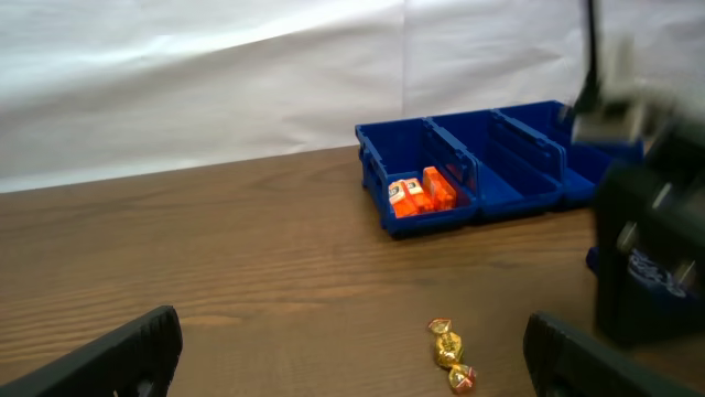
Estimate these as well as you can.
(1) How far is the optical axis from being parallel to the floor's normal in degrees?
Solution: 58 deg.
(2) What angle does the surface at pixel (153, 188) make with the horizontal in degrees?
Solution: 0 deg.
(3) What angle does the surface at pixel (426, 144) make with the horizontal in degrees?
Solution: 89 deg.
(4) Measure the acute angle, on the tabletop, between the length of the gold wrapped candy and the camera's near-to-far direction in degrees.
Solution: 8 deg.
